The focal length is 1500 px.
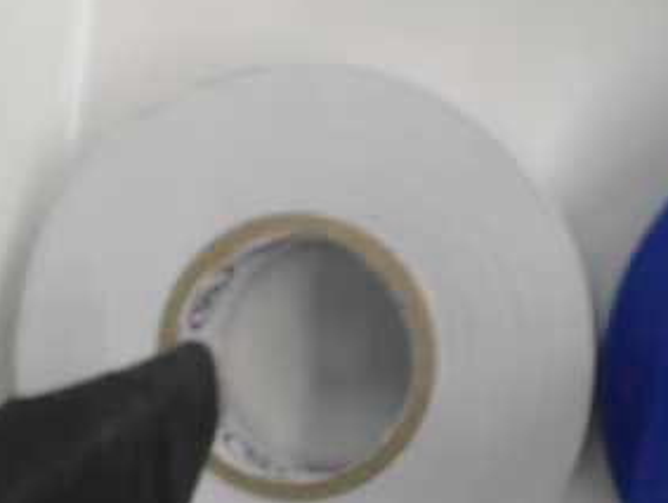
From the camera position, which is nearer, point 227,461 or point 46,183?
point 227,461

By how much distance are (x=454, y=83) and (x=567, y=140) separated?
0.018m

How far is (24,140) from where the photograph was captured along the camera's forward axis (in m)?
0.216

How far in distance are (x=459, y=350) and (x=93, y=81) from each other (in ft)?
0.228

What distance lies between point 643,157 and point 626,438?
0.042 meters

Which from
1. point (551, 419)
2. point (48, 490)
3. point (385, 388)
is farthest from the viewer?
point (385, 388)

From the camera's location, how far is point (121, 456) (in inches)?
5.51

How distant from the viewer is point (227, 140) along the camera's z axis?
0.648ft

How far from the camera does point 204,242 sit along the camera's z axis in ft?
0.647

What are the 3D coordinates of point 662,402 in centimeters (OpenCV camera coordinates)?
(4.0, 1.9, 18.3)

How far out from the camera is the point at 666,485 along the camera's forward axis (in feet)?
0.597

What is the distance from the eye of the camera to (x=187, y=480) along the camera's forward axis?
16.7cm

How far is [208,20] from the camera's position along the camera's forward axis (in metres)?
0.216

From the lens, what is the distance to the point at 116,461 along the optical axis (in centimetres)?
13.9

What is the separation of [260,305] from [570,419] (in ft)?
0.161

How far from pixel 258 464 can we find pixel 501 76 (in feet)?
0.205

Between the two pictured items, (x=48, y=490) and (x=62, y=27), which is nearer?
(x=48, y=490)

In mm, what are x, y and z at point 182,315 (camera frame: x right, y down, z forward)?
(-20, 8, 197)

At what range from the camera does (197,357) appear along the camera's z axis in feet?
0.554

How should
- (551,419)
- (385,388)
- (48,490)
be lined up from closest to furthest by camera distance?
1. (48,490)
2. (551,419)
3. (385,388)

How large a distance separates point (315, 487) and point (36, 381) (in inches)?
1.57

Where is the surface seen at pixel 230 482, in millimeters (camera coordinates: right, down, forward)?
(-14, 30, 196)
